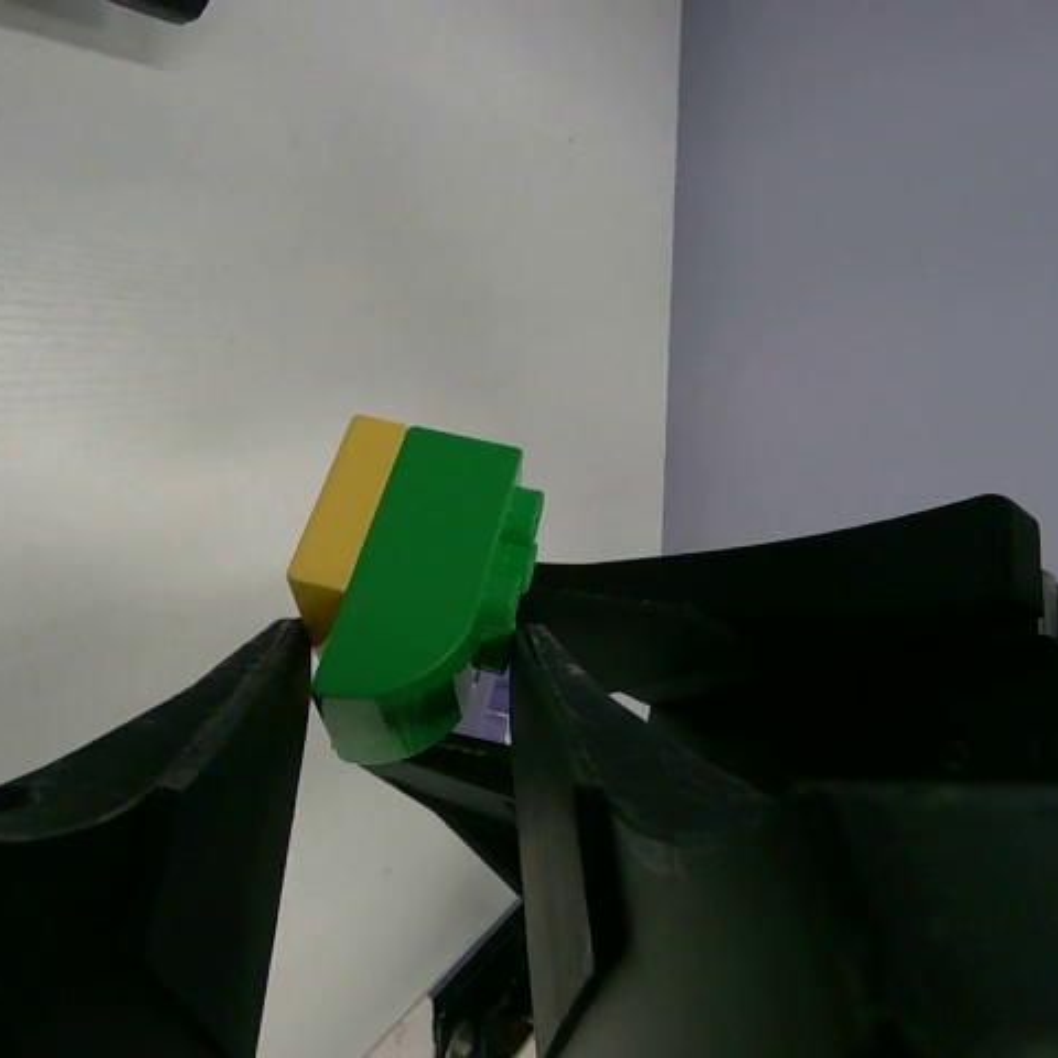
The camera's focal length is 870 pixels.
Question: Would cropping away the left half of the photo leave the yellow brick near (344, 521) in it? Format: JSON
Answer: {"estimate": "no"}

Question: If something struck the yellow brick near (344, 521) on its right as seen in the photo, would the yellow brick near (344, 521) move toward the middle or the edge of the frame? Format: JSON
Answer: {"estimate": "the edge"}

